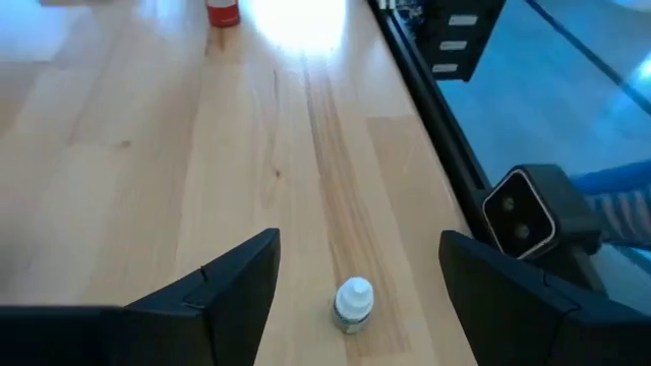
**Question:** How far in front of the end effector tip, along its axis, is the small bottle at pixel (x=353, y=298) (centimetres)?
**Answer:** Approx. 2.6 centimetres.

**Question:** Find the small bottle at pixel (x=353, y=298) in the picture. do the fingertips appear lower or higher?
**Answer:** Higher.

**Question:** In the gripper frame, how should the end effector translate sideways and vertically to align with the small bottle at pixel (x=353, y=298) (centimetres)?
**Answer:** 0.1 centimetres to the right / 4.3 centimetres down.

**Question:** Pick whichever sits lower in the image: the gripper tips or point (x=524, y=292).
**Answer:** Point (x=524, y=292).

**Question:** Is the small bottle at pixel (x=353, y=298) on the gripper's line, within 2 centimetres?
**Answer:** No.

